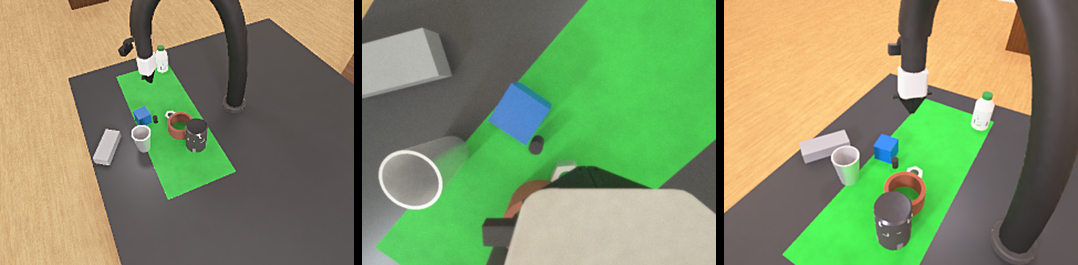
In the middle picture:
Q1. Estimate the distance from the camera to the cap at x=536, y=145.
A1. About 10.2 inches

Q2. sideways offset the block at x=387, y=64 vs gripper
A2. Left 8.5 inches

Q3. how far ahead of the gripper tips is the cube at x=520, y=112 along its axis
A3. About 4.2 inches

